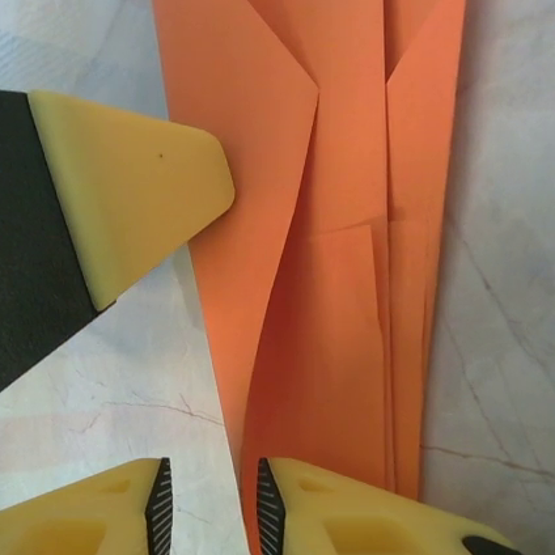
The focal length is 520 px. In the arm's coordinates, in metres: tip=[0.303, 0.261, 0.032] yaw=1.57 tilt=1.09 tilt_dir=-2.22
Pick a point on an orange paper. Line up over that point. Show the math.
Orange paper: at (426, 3)
Going straight down, the gripper lands at: (307, 466)
Offset right in the image ≈ 0.037 m
Offset up in the image ≈ 0.077 m
Image right, in the arm's axes = (cos(yaw), sin(yaw)) = (cos(1.57), sin(1.57)) = (0.001, 1.000)
Image up, in the arm's axes = (-sin(yaw), cos(yaw)) = (-1.000, 0.001)
Move = offset right × image right + offset up × image up = 0.037 × (0.001, 1.000) + 0.077 × (-1.000, 0.001) = (-0.077, 0.037) m
Goal = tip + move = (0.303, 0.261) + (-0.077, 0.037) = (0.226, 0.298) m
Distance to move = √((-0.077)² + 0.037²) = 0.085 m
Lined up before the move (within 0.02 m)? 0.085 ≥ 0.02, so no
